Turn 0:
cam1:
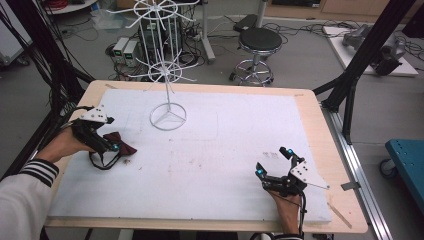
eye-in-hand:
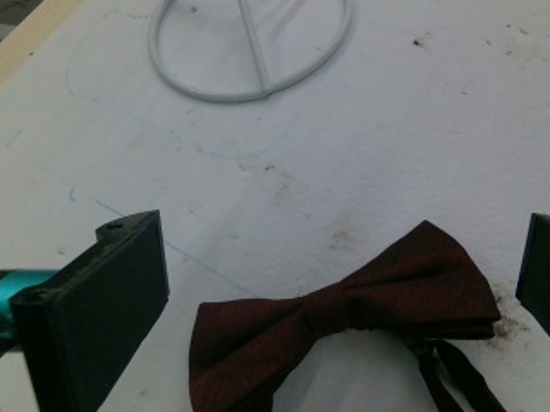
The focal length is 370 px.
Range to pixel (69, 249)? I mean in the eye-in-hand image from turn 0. Looks like 20.2 centimeters.
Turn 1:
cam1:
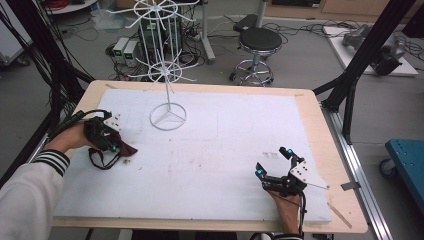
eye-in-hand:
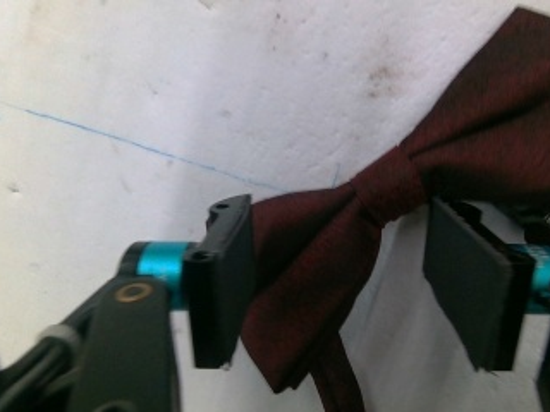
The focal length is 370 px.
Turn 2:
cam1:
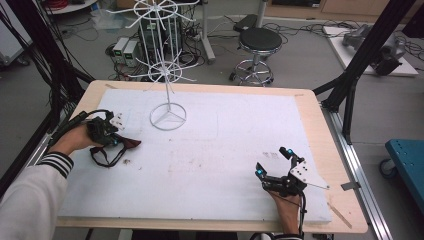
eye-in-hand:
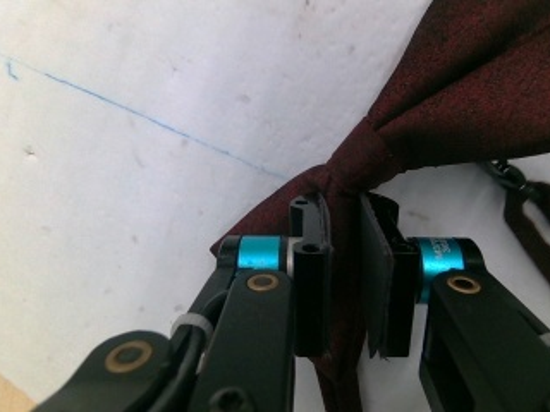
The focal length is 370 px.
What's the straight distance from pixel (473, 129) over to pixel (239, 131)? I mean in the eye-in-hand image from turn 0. They're about 12.4 centimeters apart.
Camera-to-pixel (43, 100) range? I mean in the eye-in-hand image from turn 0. 25.4 centimeters or so.
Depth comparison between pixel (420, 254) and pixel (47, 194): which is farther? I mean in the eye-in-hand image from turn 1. Pixel (47, 194) is more distant.
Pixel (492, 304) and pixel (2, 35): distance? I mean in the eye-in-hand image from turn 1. 19.2 centimeters or so.
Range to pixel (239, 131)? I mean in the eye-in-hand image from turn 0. It's roughly 21.0 centimeters from the lens.
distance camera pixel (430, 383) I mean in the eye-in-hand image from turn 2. 7.3 centimeters, roughly.
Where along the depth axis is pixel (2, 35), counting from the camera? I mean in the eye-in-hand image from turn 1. Depth: 15.4 centimeters.
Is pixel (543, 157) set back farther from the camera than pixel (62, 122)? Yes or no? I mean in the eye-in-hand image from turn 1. No.
